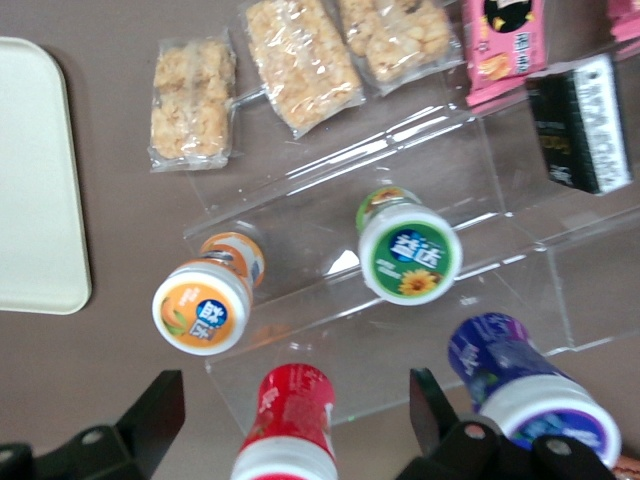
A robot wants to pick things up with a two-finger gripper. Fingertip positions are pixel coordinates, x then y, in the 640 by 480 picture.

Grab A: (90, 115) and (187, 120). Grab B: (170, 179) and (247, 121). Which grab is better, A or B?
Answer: B

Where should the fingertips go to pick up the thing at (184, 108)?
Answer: [[149, 103], [248, 102]]

